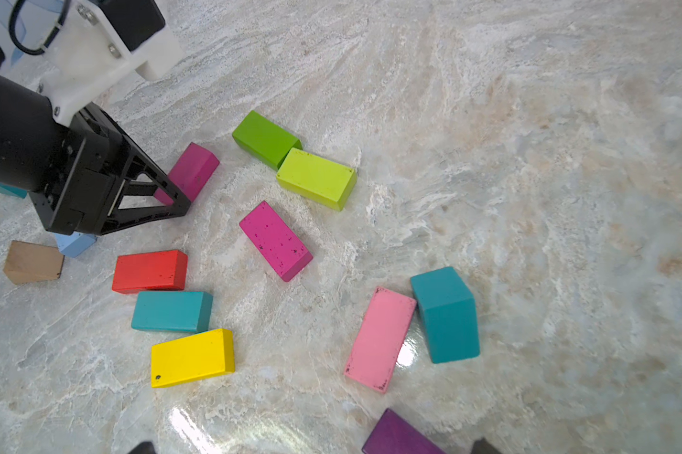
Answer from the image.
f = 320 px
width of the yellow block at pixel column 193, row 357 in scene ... 31 mm
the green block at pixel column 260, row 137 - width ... 32 mm
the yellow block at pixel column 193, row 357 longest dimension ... 63 mm
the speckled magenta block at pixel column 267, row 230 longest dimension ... 63 mm
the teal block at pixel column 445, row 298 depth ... 198 mm
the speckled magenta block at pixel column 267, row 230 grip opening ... 28 mm
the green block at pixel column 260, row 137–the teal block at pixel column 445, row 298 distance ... 199 mm
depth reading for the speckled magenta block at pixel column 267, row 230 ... 253 mm
